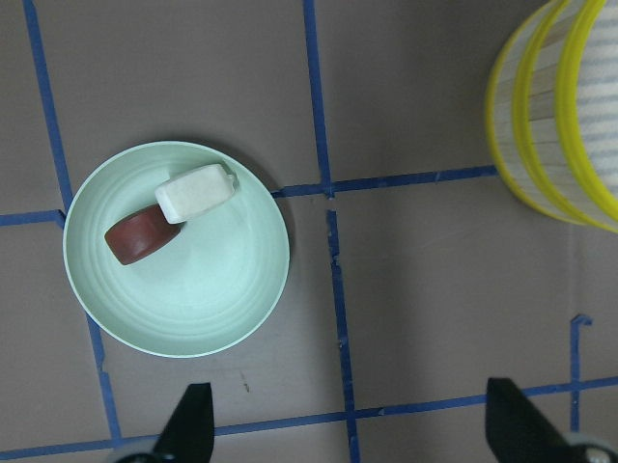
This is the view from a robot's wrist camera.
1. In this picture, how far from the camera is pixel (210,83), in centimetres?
40.6
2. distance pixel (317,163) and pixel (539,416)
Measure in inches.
12.9
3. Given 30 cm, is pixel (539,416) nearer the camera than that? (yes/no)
yes
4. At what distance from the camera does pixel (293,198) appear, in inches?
16.8
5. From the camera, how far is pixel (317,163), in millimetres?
423
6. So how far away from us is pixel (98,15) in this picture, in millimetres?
391
